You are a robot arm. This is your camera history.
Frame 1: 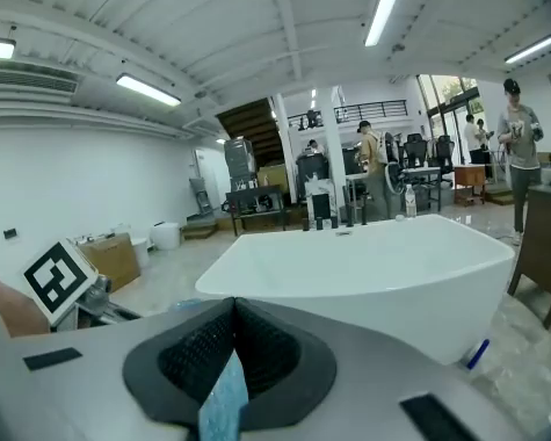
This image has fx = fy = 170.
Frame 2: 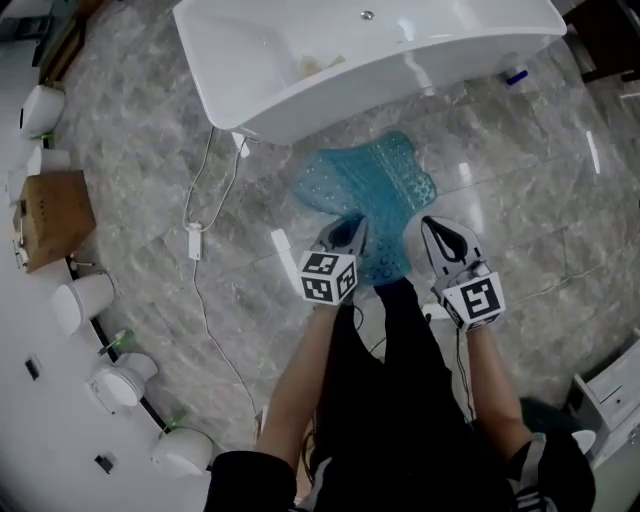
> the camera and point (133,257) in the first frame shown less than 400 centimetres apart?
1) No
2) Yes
2
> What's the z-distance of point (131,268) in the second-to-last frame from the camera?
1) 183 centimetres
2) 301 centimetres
1
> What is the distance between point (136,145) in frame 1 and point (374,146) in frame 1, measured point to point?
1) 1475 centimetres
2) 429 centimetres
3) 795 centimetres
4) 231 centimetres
2
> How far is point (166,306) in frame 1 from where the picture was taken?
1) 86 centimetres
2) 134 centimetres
2
